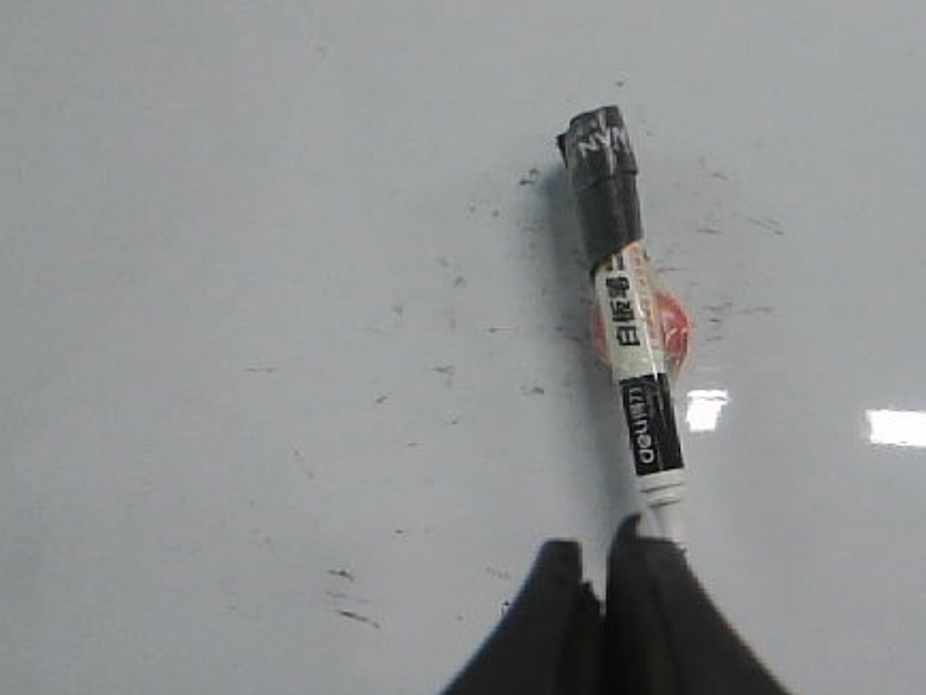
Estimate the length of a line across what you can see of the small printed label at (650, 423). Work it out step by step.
Physical size ≈ 2.8 cm
Endpoints: (642, 376), (660, 472)
Apparent size = √((660 - 642)² + (472 - 376)²) = 98 px
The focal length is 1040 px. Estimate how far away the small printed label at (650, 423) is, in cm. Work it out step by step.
Distance = focal length × physical size / apparent size = 1040 × 2.8 / 98 = 29.7 cm
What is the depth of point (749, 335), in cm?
32.7
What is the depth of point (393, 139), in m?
0.33
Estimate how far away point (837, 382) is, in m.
0.33
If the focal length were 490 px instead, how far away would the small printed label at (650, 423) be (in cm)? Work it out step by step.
Distance = focal length × physical size / apparent size = 490 × 2.8 / 98 = 14.0 cm
